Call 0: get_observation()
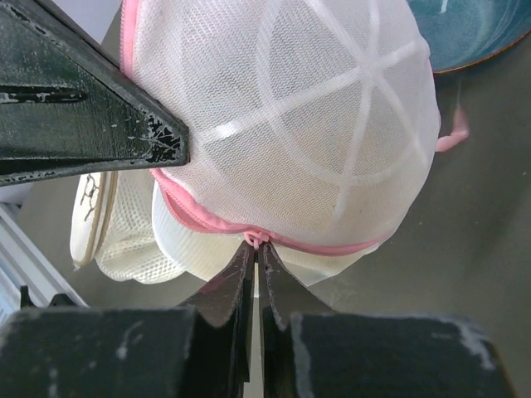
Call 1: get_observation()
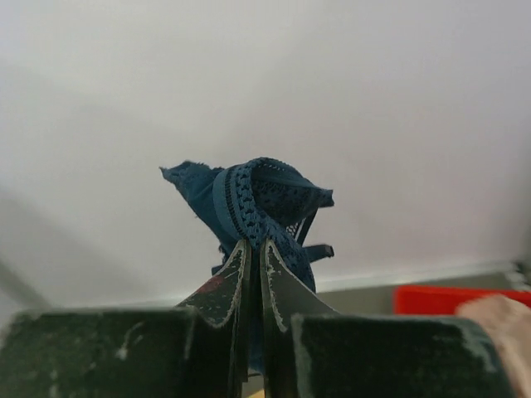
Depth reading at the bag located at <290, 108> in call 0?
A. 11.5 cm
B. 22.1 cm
A
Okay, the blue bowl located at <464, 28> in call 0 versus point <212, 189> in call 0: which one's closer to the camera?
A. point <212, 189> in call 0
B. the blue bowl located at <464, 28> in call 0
A
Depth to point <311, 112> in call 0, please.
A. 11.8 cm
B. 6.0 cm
A
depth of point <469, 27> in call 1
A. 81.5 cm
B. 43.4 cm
B
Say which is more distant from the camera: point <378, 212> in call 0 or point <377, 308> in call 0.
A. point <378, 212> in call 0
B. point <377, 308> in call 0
B
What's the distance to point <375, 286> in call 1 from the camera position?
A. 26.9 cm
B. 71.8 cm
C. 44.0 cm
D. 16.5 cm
B
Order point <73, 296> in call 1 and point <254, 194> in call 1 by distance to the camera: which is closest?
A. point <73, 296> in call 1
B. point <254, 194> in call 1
B
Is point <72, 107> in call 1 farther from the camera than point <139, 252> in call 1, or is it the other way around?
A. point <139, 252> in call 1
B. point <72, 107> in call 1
A
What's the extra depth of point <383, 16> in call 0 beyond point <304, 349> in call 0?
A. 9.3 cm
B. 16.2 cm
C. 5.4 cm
A
